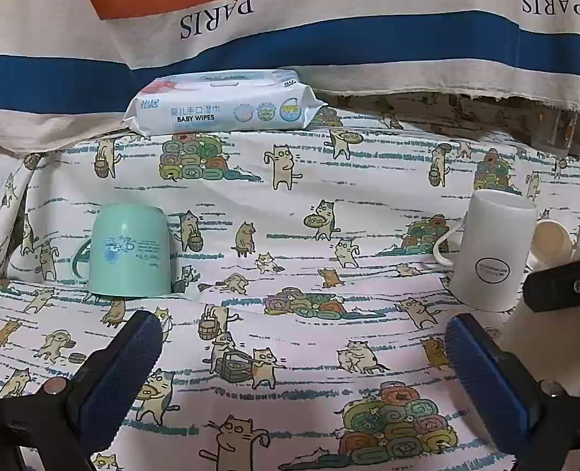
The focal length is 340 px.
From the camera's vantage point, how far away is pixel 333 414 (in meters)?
0.195

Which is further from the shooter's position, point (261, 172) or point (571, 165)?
point (571, 165)

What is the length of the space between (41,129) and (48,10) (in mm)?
139

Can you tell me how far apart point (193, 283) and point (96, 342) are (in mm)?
128

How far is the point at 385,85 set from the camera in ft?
1.318

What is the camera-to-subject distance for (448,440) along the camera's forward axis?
16.7 centimetres

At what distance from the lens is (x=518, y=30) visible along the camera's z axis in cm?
32.7

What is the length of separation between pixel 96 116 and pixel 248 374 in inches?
13.08

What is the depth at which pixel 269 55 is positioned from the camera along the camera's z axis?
396 mm

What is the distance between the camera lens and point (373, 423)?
0.187m

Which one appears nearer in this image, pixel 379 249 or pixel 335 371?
pixel 335 371

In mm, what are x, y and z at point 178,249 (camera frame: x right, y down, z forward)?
(-134, 17, 389)

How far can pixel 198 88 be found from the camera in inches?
12.94

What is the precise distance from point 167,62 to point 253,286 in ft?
1.036

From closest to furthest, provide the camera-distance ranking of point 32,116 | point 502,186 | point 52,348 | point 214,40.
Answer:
point 52,348
point 32,116
point 214,40
point 502,186

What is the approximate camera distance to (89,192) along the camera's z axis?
1.118 feet

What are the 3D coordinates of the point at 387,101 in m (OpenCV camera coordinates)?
(0.159, -0.219, 0.506)

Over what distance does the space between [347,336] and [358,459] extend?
4.82 inches

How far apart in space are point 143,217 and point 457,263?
12.98 inches

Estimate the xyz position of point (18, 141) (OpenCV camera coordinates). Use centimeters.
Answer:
(-31.6, -10.2, 28.4)

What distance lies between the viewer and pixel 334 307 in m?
0.315

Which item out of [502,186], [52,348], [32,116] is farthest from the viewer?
[502,186]

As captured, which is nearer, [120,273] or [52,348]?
[52,348]
